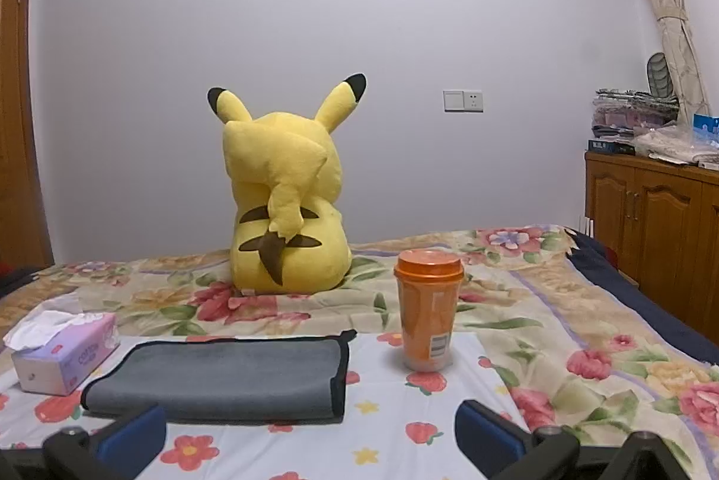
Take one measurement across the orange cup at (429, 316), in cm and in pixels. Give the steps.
Real size ≈ 14.3 cm
Edge pixels: (429, 249), (429, 371)
Apparent size = 371 - 249 = 122 px
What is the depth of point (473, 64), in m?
1.540
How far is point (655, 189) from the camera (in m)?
1.140
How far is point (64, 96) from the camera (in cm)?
165.4
